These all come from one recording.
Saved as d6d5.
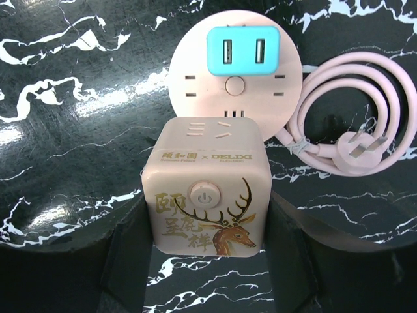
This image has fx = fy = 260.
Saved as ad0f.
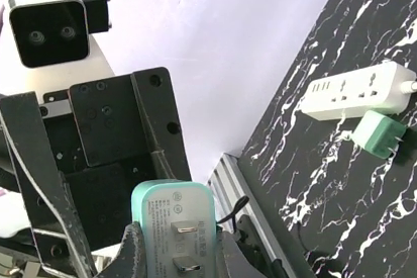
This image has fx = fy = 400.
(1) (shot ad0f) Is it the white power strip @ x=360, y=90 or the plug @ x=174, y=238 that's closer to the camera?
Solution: the plug
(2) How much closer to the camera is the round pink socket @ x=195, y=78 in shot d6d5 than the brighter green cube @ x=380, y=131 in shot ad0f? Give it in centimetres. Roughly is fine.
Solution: 23 cm
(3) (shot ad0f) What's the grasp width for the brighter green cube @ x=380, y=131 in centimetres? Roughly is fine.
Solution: 5 cm
